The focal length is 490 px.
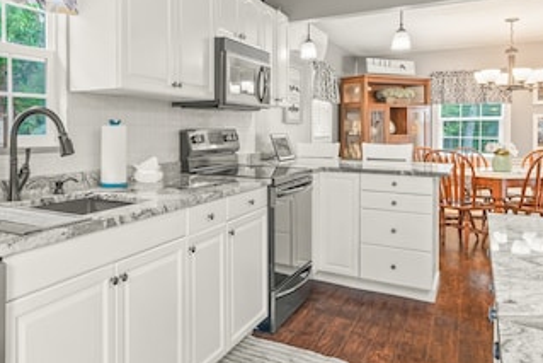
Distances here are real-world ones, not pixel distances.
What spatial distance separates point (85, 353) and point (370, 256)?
2.57m

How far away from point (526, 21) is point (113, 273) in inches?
221

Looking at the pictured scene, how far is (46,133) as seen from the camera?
2074mm

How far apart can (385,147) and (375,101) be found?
11.0ft

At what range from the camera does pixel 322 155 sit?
4505mm

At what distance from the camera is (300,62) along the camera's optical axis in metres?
5.21

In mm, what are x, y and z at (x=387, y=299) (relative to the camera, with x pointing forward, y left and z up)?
(3709, -759, -786)

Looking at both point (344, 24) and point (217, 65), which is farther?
point (344, 24)

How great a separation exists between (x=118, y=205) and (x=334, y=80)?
532 cm

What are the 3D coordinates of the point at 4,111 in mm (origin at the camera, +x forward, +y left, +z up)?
(1899, 1141, 294)

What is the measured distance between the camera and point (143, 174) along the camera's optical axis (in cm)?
239

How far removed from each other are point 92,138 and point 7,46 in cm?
63

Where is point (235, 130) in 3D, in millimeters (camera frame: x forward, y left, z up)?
(3701, 289, 399)

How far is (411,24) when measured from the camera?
18.7ft

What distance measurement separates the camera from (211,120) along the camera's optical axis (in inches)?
139

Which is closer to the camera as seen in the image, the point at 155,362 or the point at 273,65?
the point at 155,362

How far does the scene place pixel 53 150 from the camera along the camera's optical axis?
2.10 meters

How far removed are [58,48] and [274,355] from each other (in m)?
1.90

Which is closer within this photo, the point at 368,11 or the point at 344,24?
the point at 368,11

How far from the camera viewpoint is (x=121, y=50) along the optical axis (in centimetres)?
206

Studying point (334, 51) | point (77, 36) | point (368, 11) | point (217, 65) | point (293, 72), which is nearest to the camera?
point (77, 36)

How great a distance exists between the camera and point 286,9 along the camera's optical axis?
4.06 m

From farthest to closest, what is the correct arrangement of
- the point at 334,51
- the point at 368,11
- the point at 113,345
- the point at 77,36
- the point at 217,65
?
the point at 334,51
the point at 368,11
the point at 217,65
the point at 77,36
the point at 113,345
